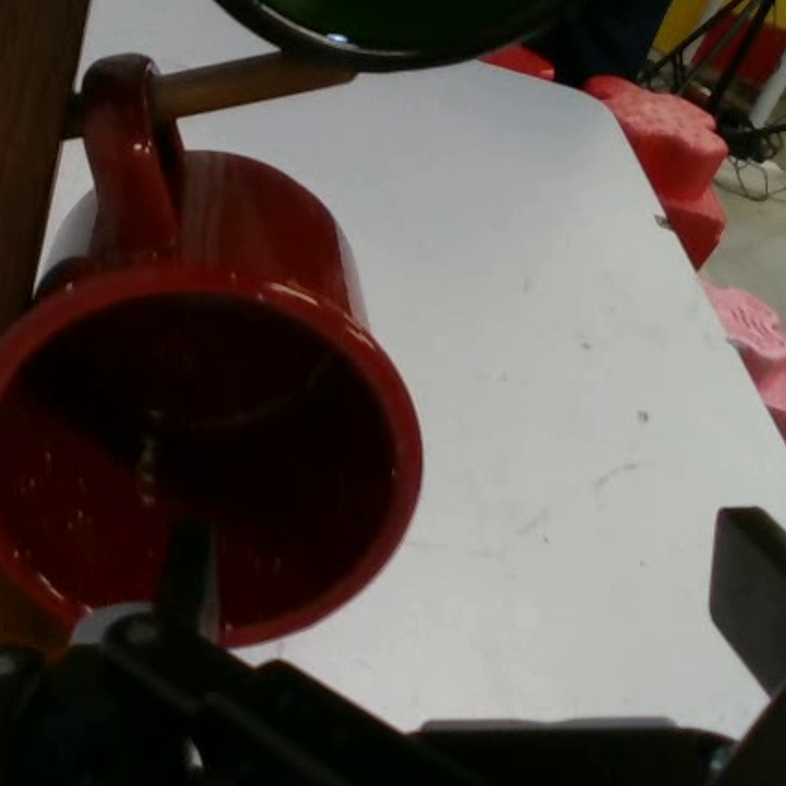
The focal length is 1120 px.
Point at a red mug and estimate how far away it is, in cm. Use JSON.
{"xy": [195, 370], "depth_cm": 32.0}
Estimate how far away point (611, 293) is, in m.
0.569
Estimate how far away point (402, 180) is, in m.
0.611
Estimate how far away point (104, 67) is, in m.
0.239
